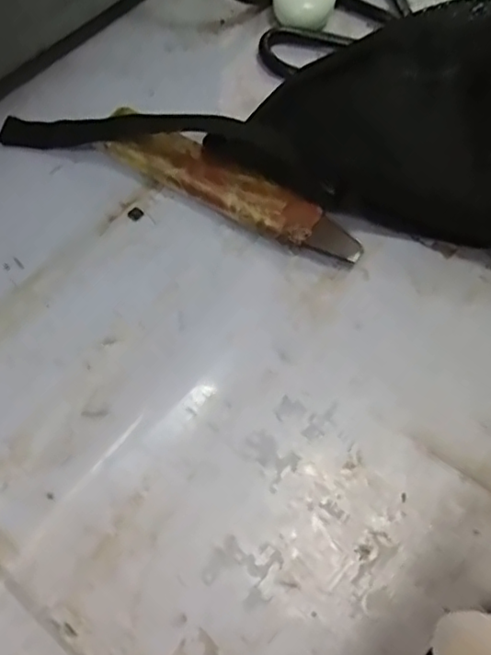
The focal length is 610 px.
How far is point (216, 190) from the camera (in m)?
0.38
